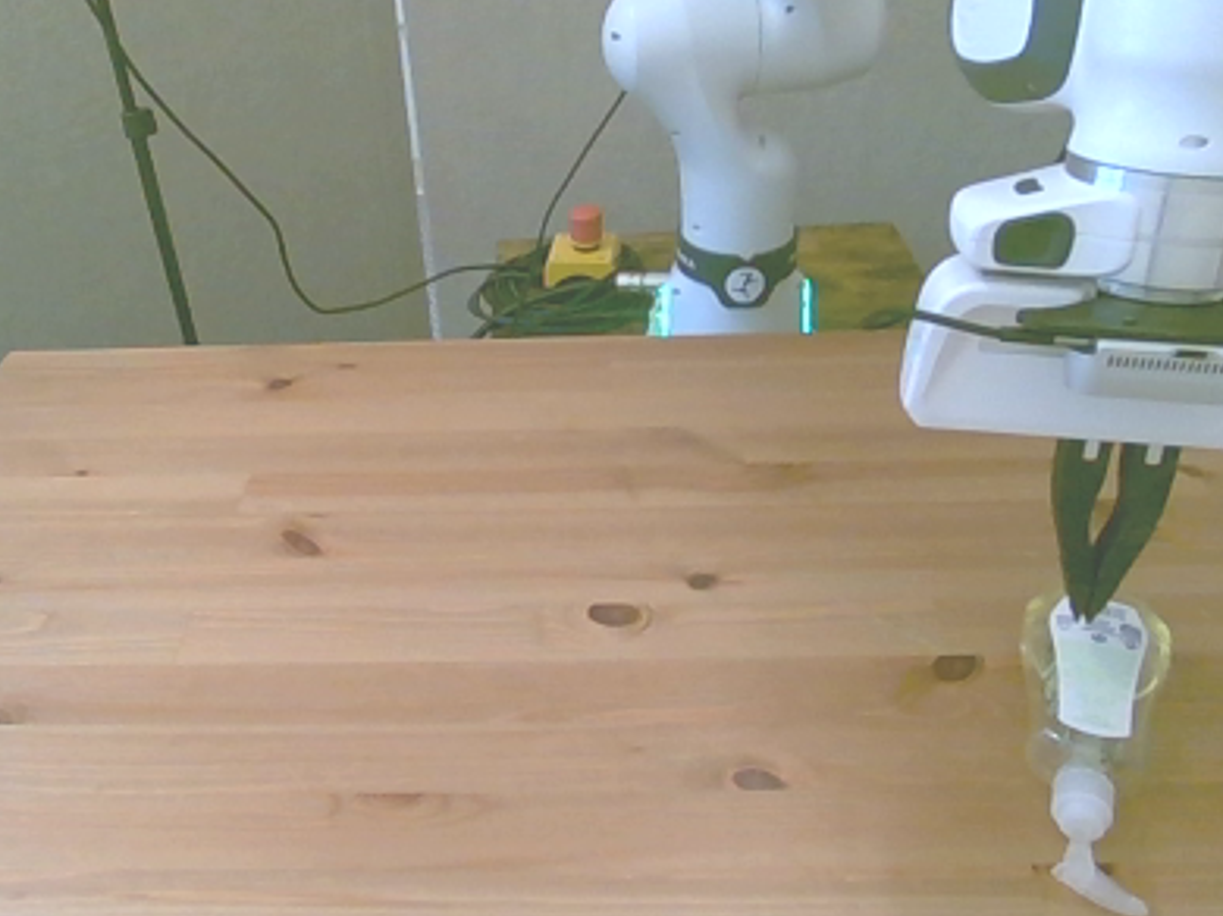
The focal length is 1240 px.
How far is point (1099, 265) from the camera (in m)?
0.50
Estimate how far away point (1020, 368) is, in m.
0.55
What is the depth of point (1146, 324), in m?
0.53
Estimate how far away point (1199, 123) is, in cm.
47.5
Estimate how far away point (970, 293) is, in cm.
52.9
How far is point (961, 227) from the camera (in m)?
0.53
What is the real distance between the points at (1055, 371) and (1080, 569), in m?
0.10
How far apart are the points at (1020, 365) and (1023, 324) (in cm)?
1.8
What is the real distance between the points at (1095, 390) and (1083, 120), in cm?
11.6
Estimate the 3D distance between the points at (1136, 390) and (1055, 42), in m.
0.15
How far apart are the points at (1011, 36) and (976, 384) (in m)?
0.15
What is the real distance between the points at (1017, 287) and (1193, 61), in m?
0.11
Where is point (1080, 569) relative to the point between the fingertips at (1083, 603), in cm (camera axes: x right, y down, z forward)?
-0.9, -1.9, -1.8
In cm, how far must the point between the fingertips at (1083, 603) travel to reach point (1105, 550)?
3.6
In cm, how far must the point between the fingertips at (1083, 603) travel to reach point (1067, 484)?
7.2
